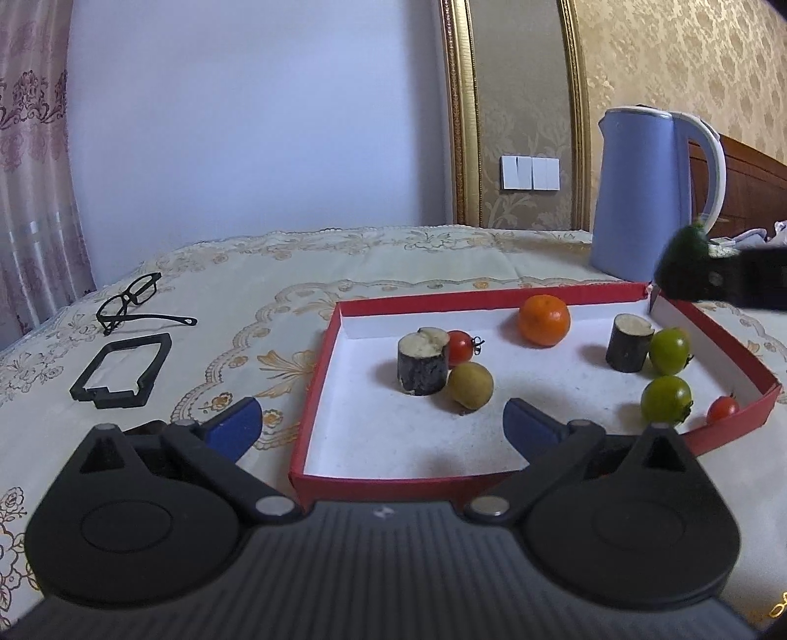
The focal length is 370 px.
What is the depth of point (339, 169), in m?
0.944
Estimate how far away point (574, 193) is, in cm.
89.9
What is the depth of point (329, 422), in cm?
21.8
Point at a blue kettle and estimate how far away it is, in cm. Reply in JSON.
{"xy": [643, 203], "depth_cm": 36.0}
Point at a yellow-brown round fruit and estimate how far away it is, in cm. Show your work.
Location: (471, 385)
Opposite edges: (458, 403), (482, 366)
Span in pixels = sqrt((482 - 458)^2 + (403 - 366)^2) = 44 px
True span: about 2.6 cm
Depth = focal length * true span / span in pixels = 370 * 2.6 / 44 = 21.9 cm
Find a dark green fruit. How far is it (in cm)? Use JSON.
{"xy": [665, 400], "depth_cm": 16.4}
